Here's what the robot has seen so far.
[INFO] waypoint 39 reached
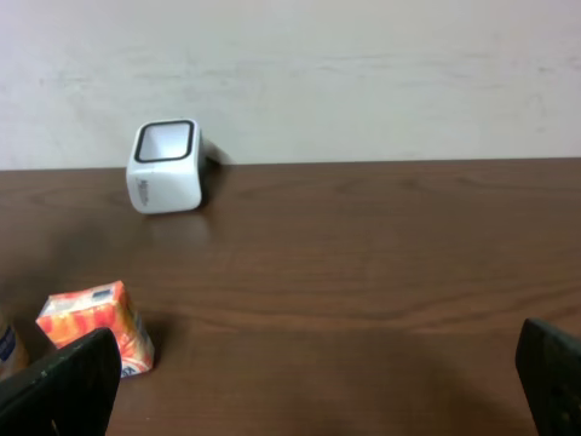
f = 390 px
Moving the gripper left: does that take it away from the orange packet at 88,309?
no

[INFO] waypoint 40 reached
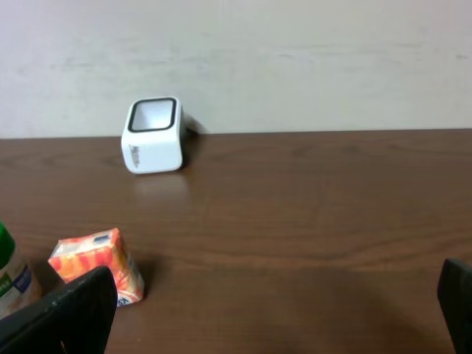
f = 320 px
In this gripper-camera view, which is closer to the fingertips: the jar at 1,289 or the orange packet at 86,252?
the orange packet

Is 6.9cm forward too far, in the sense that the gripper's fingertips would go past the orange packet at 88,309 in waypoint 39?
no

